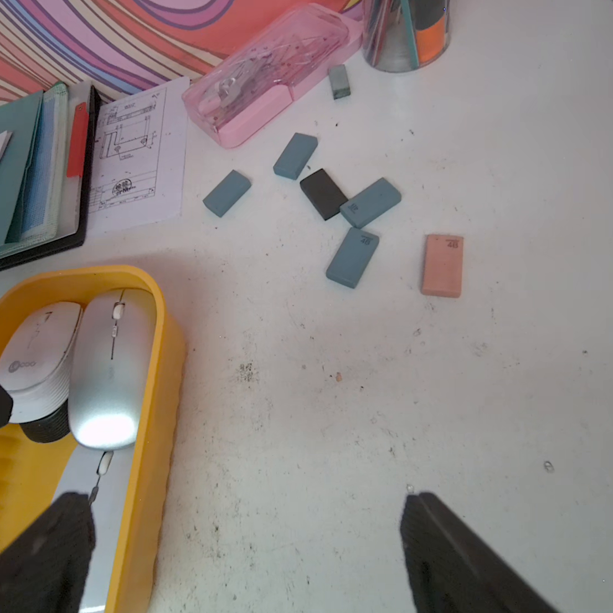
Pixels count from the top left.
Q: You're trying to reach the pink case @ column 277, row 66. Move left or right?
A: right
Q: How far should I advance the hand so its fingertips are level with the pink case @ column 277, row 66 in mm?
A: roughly 428 mm
Q: What's the range from the camera to the grey mouse @ column 114, row 336 in mm?
A: roughly 269 mm
Q: The gripper needs to line up with the grey mouse @ column 114, row 336; what side-to-side move does that take in mm?
A: left 103 mm
